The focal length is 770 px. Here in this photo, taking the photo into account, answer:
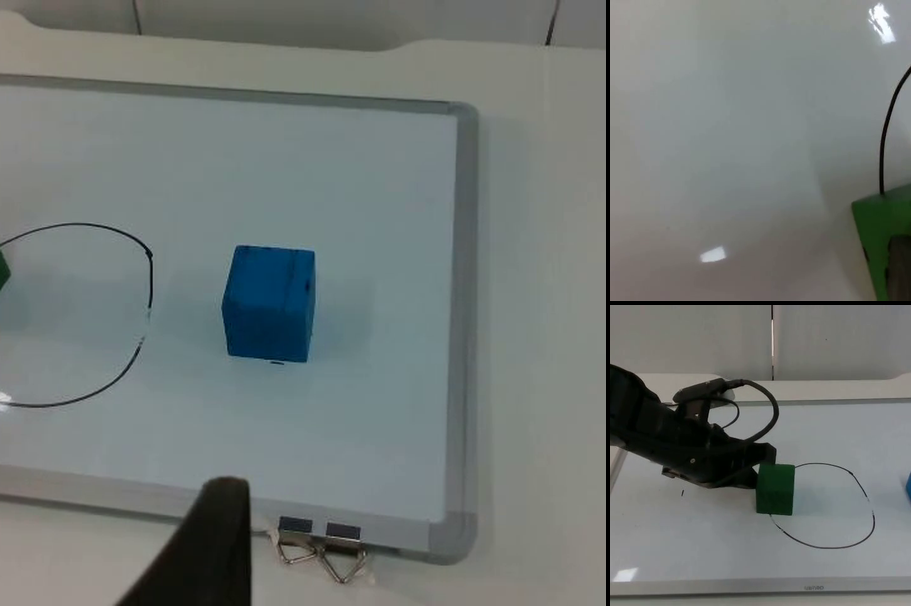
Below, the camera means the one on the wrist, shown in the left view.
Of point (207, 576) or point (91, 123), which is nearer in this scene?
point (207, 576)

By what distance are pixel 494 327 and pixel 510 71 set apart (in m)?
0.297

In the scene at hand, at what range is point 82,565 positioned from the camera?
1.285ft

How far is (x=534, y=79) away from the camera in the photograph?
67.8cm

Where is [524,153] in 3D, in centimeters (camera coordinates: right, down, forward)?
(17.2, -11.6, 61.0)

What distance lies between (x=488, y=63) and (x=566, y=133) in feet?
0.374

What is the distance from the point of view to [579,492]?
0.415 m

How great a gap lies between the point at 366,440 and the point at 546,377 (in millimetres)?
119

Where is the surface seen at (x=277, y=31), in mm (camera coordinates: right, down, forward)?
(-26, -270, 774)

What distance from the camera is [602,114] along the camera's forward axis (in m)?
0.642

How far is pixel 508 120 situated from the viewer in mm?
640

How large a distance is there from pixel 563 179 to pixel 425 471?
0.919ft

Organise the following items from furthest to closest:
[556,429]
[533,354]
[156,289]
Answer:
[156,289] > [533,354] > [556,429]

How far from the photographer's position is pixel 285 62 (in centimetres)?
70.7

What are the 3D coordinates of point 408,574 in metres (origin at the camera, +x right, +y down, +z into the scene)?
(0.053, 0.136, 0.386)

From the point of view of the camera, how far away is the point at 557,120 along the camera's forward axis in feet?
2.090

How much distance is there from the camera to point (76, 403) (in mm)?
453

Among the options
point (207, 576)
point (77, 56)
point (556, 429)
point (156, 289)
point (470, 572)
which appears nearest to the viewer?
point (207, 576)

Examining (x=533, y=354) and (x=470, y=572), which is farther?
(x=533, y=354)

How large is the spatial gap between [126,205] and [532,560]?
366 mm

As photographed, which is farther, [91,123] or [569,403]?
[91,123]

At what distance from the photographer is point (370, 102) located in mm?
650

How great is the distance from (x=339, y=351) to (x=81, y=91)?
0.361 meters
